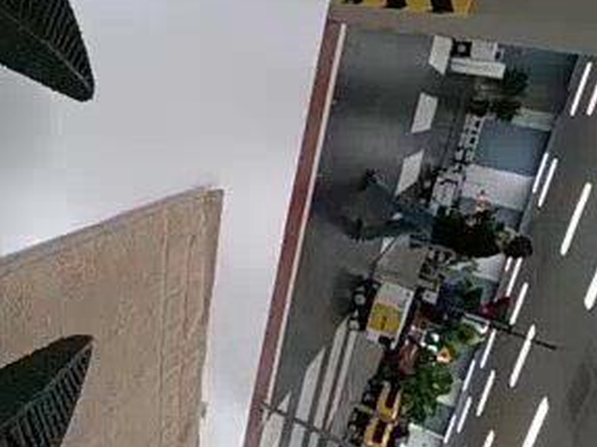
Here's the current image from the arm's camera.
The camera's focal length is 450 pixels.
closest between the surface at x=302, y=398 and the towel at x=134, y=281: The towel at x=134, y=281.
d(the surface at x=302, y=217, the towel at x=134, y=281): 286 centimetres.
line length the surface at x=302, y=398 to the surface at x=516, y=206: 1098 centimetres.
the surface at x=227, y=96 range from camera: 38 centimetres.
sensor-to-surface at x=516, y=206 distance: 1348 centimetres.
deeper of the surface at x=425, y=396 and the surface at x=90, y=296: The surface at x=425, y=396.
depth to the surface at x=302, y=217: 319 centimetres.
